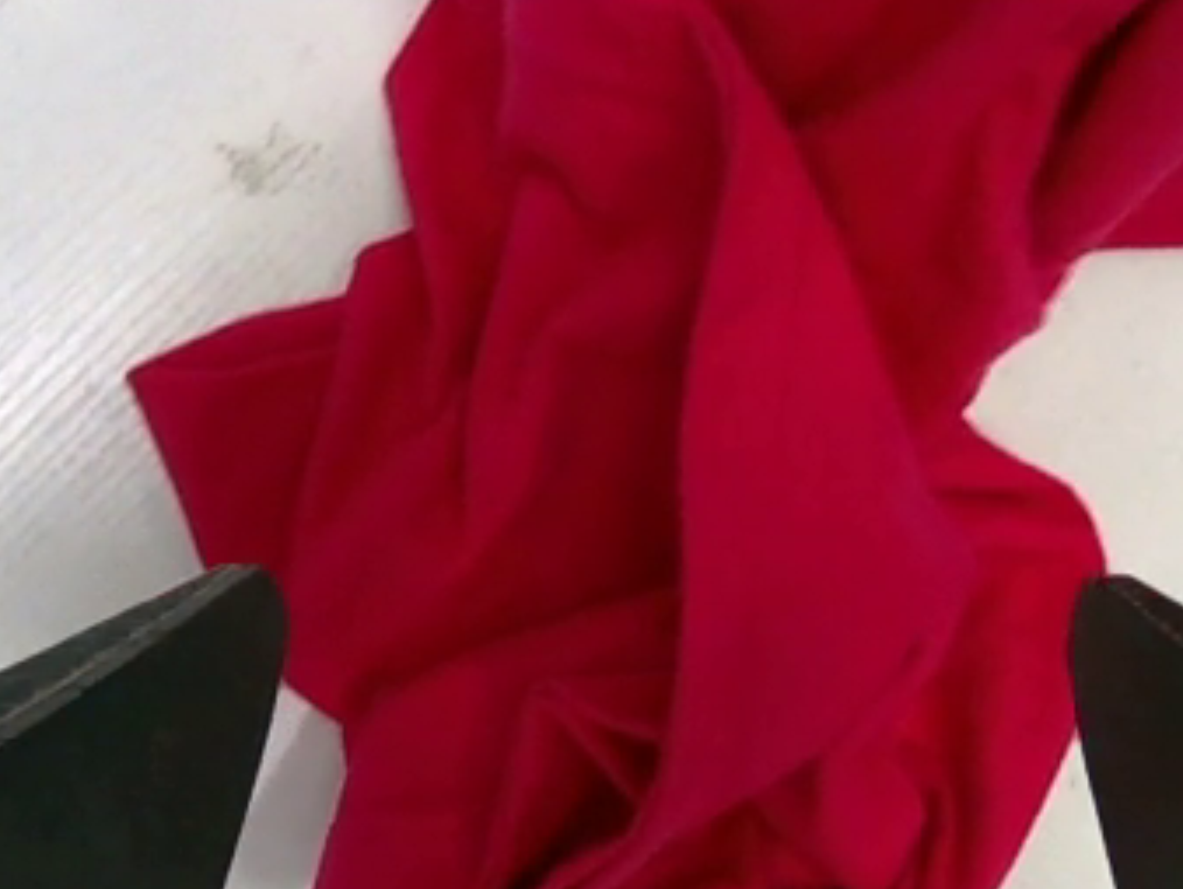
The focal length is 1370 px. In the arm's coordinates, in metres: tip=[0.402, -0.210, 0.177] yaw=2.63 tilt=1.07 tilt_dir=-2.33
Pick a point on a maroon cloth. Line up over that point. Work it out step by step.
Maroon cloth: at (642, 530)
Where the gripper would land: (422, 612)
Error right in the picture ~ 0.041 m
Error up in the picture ~ 0.016 m
Picture right, in the arm's axes = (cos(yaw), sin(yaw)) = (cos(2.63), sin(2.63)) = (-0.872, 0.490)
Picture up, in the arm's axes = (-sin(yaw), cos(yaw)) = (-0.490, -0.872)
Move = error right * picture right + error up * picture up = 0.041 * (-0.872, 0.490) + 0.016 * (-0.490, -0.872) = (-0.044, 0.006) m
Goal = tip + move = (0.402, -0.210) + (-0.044, 0.006) = (0.358, -0.204) m
Length of the move = sqrt((-0.044)**2 + 0.006**2) = 0.044 m
Lined up before the move (within 0.02 m)? 0.044 >= 0.02, so no
